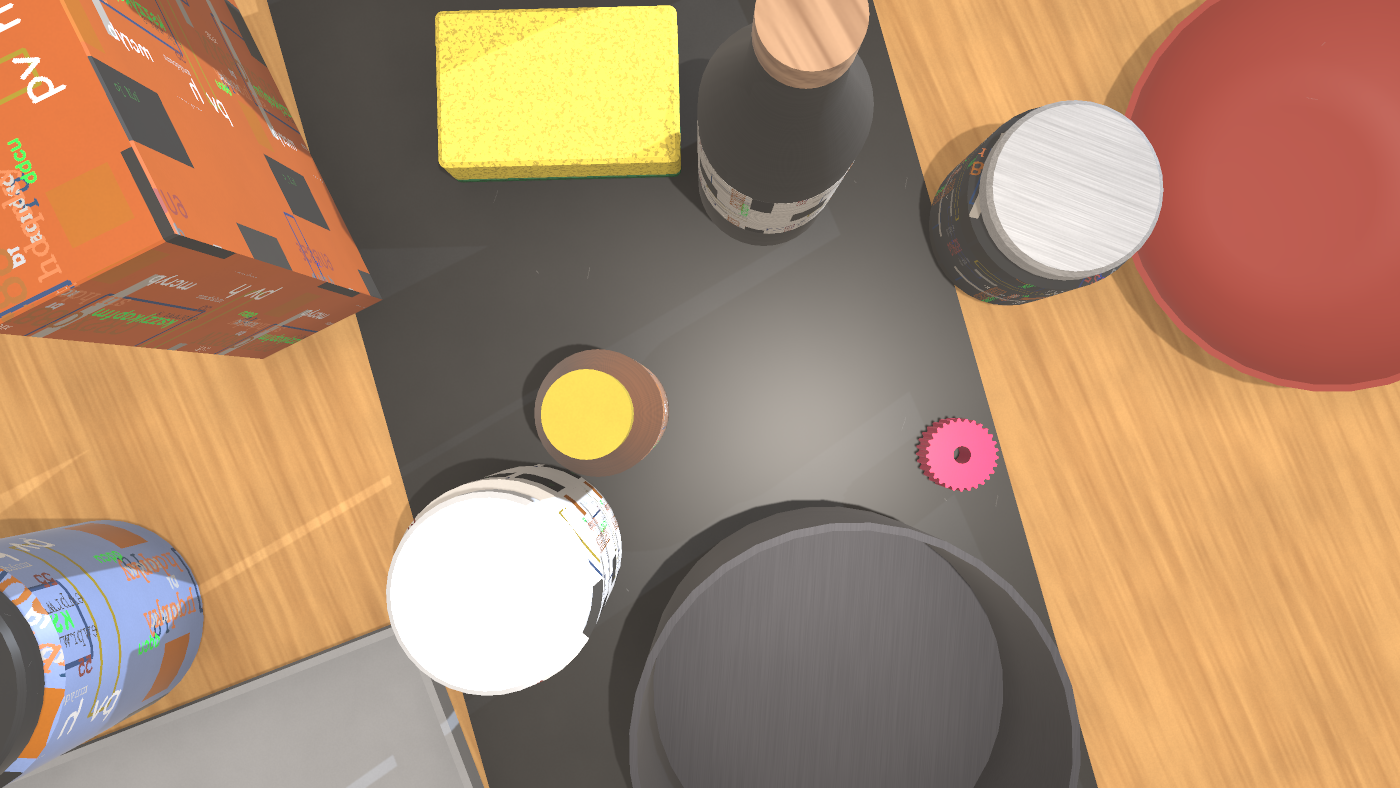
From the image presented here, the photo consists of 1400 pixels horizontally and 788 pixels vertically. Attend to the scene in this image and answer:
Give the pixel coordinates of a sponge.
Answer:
[558,93]

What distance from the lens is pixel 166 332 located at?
0.416m

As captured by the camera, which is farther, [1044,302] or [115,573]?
[1044,302]

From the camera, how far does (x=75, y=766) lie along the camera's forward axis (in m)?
0.532

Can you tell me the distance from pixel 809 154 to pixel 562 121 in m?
0.160

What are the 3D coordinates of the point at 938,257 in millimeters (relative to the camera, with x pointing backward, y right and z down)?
(-525, 107, -61)

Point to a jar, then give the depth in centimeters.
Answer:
[1047, 204], 43.5 centimeters

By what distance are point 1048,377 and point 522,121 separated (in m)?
0.263

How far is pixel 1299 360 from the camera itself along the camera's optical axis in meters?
0.516

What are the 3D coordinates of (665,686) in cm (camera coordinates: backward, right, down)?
(-53.2, -1.6, 13.3)

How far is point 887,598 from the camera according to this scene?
0.532 metres

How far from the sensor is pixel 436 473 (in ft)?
1.759

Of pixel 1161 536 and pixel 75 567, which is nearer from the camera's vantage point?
pixel 75 567

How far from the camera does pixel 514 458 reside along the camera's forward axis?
53.6 cm

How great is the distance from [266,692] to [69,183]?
28.4cm

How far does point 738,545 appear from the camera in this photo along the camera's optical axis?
0.474 m

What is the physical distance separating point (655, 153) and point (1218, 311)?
261mm

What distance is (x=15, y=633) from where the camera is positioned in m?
0.401
